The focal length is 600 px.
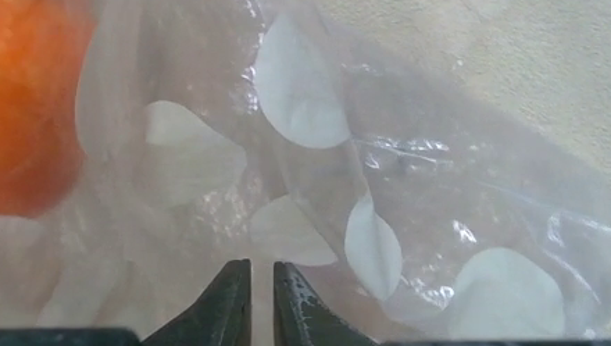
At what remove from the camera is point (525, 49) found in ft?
0.651

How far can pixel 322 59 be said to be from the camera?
0.200 metres

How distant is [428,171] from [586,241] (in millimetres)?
55

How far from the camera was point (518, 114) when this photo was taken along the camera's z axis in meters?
0.201

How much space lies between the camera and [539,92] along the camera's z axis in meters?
0.200

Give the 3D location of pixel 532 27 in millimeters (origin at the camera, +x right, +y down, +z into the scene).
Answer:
(74, -48, 197)

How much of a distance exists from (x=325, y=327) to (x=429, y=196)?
114 millimetres

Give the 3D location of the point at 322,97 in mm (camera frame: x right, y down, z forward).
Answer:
(5, -25, 195)

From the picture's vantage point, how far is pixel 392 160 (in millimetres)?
208

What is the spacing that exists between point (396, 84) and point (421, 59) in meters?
0.012

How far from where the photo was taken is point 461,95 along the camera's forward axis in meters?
0.201

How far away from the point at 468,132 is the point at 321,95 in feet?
0.167

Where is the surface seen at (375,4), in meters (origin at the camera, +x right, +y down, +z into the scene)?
(0.023, -0.056, 0.200)

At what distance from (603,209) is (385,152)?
0.072 metres

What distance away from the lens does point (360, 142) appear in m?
0.209

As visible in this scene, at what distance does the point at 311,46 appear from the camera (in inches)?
7.78

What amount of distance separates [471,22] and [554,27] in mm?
26

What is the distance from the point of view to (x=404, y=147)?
0.682 ft
